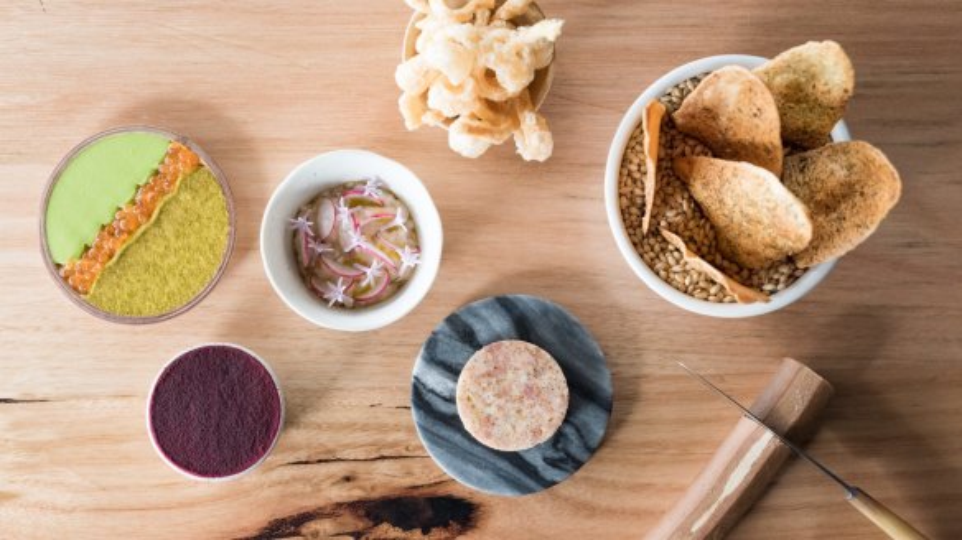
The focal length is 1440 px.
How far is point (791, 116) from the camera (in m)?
0.713
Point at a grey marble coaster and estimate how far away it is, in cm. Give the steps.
Pixel: (445, 384)
Endpoints: (468, 484), (554, 303)
Apparent size = sqrt((554 - 468)**2 + (484 - 303)**2) = 200 px
Actual size ~ 10.6 cm
Distance from the camera = focal length * actual size / apparent size = 1440 * 10.6 / 200 = 76.3 cm
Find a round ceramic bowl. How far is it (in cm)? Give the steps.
Pixel: (621, 229)
Endpoints: (654, 84), (733, 315)
Apparent size = sqrt((733 - 654)**2 + (315 - 84)**2) = 244 px
Actual size ~ 12.3 cm
Distance from the camera = focal length * actual size / apparent size = 1440 * 12.3 / 244 = 72.6 cm
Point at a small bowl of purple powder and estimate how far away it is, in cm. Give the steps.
Pixel: (214, 412)
Endpoints: (172, 466), (257, 356)
Apparent size = sqrt((257 - 172)**2 + (466 - 356)**2) = 139 px
Actual size ~ 7.3 cm
Distance from the camera = focal length * actual size / apparent size = 1440 * 7.3 / 139 = 75.6 cm
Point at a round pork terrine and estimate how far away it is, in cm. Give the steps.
Pixel: (511, 395)
Endpoints: (457, 391), (567, 400)
Apparent size = sqrt((567 - 457)**2 + (400 - 391)**2) = 110 px
Actual size ~ 5.8 cm
Distance from the camera = focal length * actual size / apparent size = 1440 * 5.8 / 110 = 75.9 cm
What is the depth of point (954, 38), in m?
0.779
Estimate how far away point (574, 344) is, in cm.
76.7
